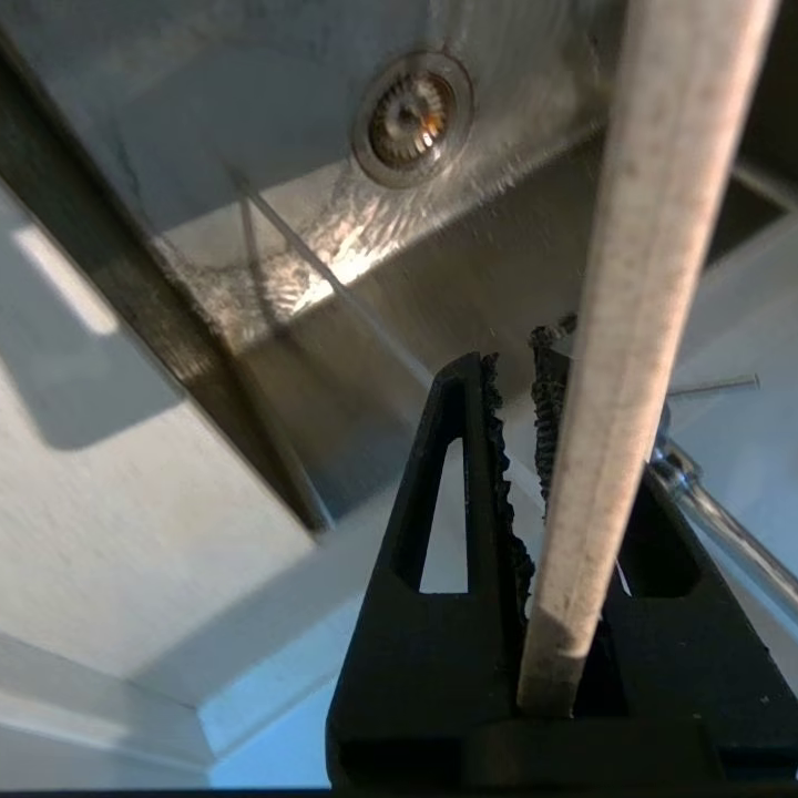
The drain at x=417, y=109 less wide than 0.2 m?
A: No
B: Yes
B: Yes

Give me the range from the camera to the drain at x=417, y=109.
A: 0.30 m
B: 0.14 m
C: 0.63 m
C: 0.63 m

